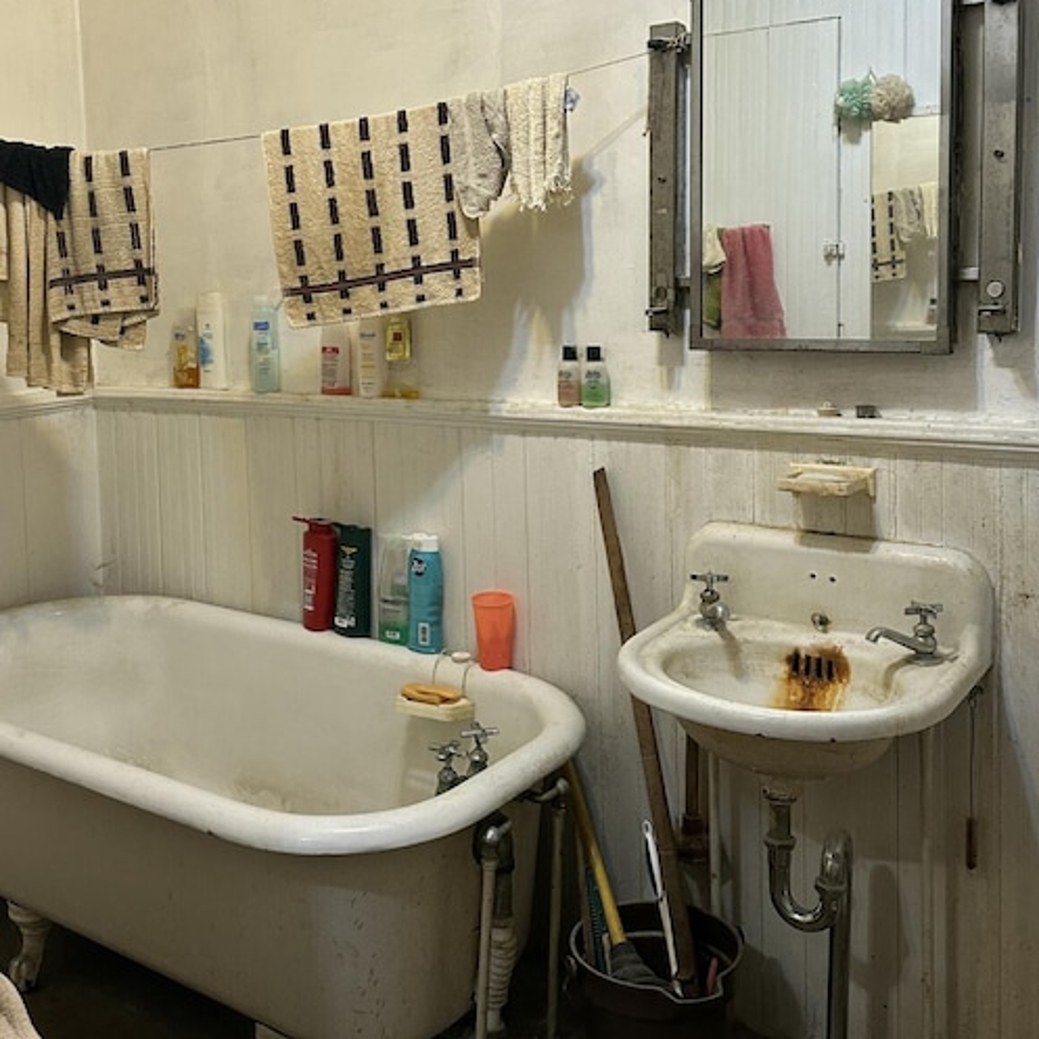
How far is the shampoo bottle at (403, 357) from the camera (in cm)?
250.2
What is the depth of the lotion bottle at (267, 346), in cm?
274.1
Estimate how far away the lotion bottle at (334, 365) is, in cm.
259.8
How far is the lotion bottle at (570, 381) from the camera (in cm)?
226.4
